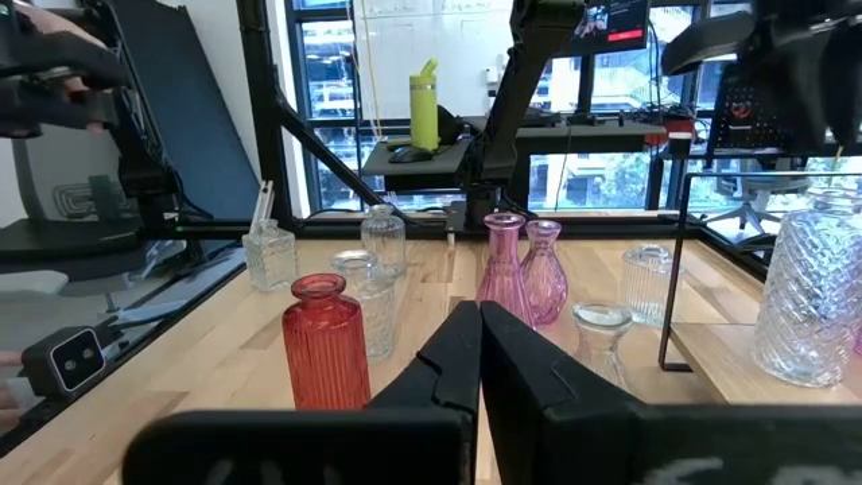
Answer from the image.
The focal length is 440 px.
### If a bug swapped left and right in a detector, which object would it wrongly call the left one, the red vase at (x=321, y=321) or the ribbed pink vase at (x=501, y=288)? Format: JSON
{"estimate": "the ribbed pink vase"}

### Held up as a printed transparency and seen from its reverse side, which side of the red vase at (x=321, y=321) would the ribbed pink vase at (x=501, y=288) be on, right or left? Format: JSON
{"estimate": "left"}

